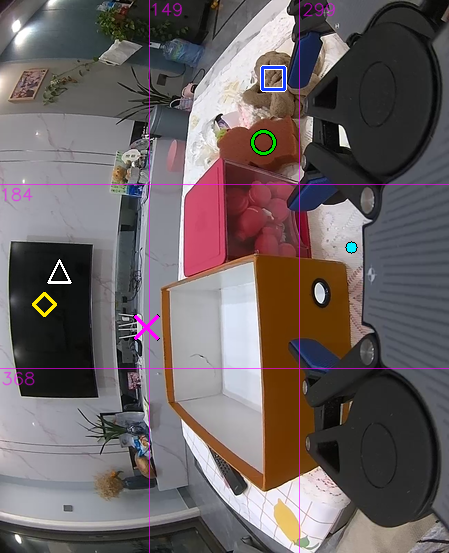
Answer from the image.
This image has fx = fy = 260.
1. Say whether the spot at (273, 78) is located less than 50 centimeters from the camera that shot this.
Yes.
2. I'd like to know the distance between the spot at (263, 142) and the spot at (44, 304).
Approximately 187.5 centimeters.
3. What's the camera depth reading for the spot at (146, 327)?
Approximately 175.3 centimeters.
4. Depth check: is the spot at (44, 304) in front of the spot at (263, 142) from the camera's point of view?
No.
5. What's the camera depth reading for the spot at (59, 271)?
Approximately 157.0 centimeters.
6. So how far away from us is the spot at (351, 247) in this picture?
Approximately 26.7 centimeters.
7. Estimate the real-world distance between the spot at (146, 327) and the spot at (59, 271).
Approximately 77.4 centimeters.
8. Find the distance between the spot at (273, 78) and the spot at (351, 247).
Approximately 26.9 centimeters.
